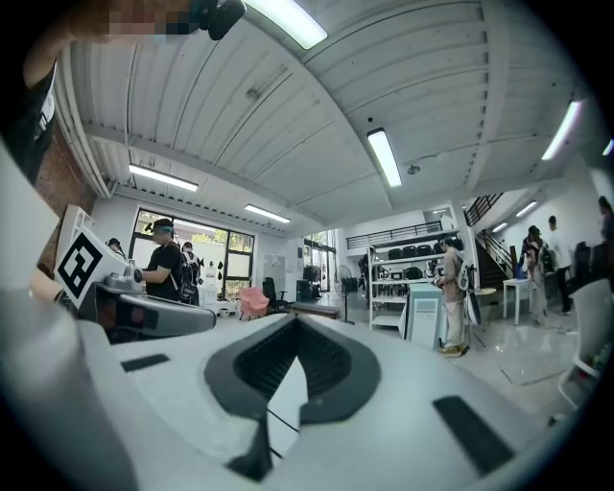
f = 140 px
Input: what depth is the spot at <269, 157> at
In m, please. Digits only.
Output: 2.00
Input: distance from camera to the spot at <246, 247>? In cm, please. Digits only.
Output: 474
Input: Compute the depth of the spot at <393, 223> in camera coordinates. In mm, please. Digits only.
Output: 6651
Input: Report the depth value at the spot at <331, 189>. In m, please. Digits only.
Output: 2.81
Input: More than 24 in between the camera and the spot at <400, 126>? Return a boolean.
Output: True
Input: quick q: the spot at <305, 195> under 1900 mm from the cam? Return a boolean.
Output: False
